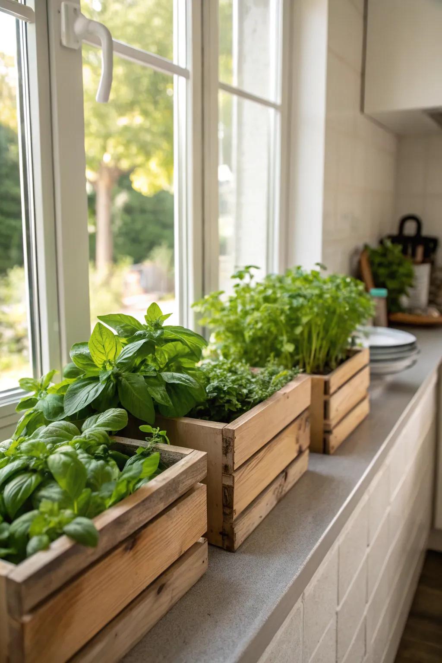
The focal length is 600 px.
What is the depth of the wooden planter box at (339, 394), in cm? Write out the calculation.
Edge pixels: (366, 348), (311, 451)
Actual size ≈ 25.1 cm
Size in the image = √((366 − 311)² + (451 − 348)²) = 117 px
Depth = focal length × actual size ÷ size in the image = 600 × 25.1 ÷ 117 = 128.7 cm
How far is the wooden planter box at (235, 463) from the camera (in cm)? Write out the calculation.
Edge pixels: (162, 428), (311, 379)
Actual size ≈ 23.3 cm
Size in the image = √((311 − 162)² + (428 − 379)²) = 157 px
Depth = focal length × actual size ÷ size in the image = 600 × 23.3 ÷ 157 = 89.0 cm
